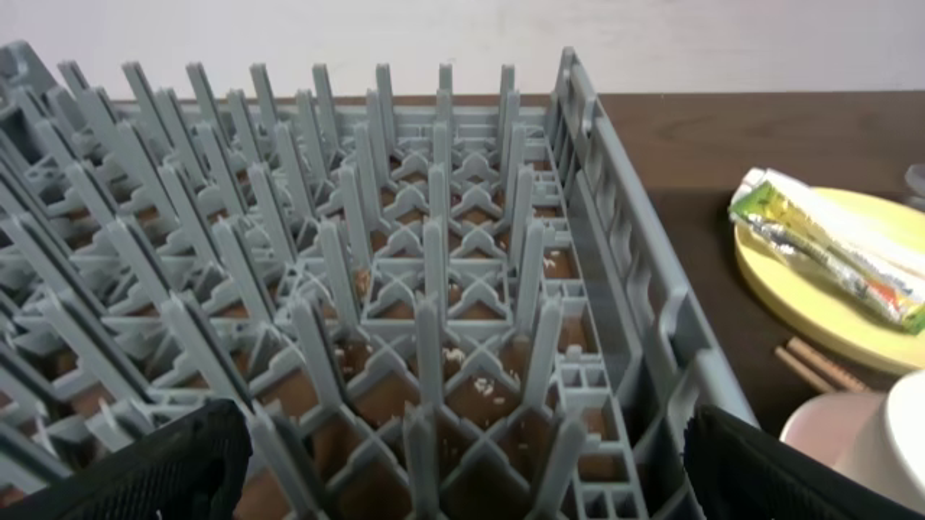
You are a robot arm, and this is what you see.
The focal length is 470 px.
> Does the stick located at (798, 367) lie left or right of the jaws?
Right, no doubt.
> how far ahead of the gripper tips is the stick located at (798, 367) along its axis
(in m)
I'd say 0.150 m.
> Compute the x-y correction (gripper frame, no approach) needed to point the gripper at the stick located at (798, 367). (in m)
Move the gripper 0.198 m right and 0.106 m down.
